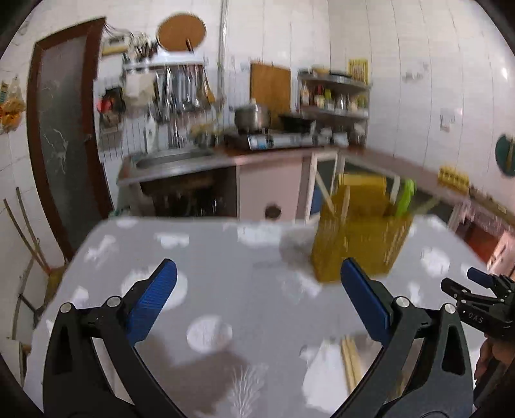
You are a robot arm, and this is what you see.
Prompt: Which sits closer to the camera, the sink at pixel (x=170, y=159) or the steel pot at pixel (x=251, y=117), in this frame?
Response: sink

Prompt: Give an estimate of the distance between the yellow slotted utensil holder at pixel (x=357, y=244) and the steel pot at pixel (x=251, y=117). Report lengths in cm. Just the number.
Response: 112.1

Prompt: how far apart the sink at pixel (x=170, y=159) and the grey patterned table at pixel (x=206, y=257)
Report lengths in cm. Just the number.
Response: 85.6

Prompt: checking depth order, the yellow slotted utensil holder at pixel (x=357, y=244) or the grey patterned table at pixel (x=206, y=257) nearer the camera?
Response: yellow slotted utensil holder

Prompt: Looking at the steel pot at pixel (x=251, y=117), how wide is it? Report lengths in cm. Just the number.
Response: 23.3

